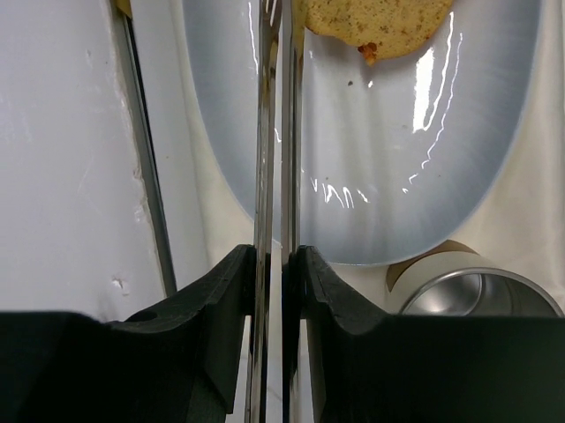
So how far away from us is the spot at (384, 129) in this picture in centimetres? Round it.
22 centimeters.
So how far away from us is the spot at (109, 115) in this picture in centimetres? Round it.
26 centimeters.
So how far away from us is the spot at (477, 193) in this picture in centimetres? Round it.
19 centimeters.
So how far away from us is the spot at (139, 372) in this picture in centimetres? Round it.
5 centimeters.
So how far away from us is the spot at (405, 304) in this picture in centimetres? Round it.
16 centimeters.
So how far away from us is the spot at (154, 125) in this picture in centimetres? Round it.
26 centimeters.
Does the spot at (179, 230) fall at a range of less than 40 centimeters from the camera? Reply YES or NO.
YES.
